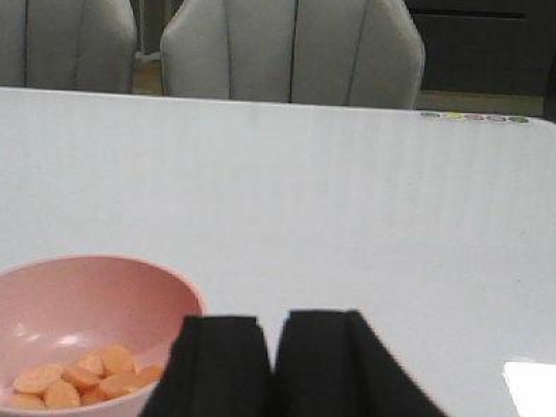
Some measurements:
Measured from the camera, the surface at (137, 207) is 24.0 inches away.
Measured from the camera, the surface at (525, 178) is 28.5 inches away.
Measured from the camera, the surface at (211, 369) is 3.9 inches away.
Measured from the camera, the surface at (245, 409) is 3.6 inches away.
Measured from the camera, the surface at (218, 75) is 51.4 inches away.
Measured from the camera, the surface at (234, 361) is 3.9 inches away.
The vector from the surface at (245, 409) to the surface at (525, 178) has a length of 27.0 inches.
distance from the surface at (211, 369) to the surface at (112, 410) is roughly 9.0 inches
